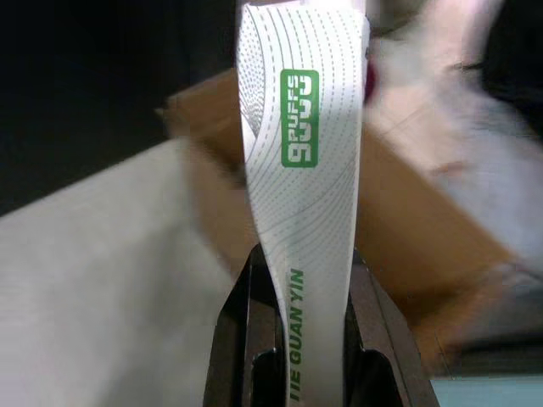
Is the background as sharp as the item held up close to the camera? No, the background is quite blurry while the held item is much clearer.
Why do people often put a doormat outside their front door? They use it so visitors can wipe dirt and water off their shoes before coming in.
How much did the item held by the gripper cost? I can't tell its price from the photo.
Identify whichever of the spot at <455, 205> and the spot at <308, 17> lies farther from the camera. The spot at <455, 205> is the more distant one.
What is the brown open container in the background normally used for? It looks like a cardboard box, which is normally used for storing or carrying things.
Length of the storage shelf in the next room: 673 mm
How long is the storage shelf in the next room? The storage shelf in the next room is 673 mm long.
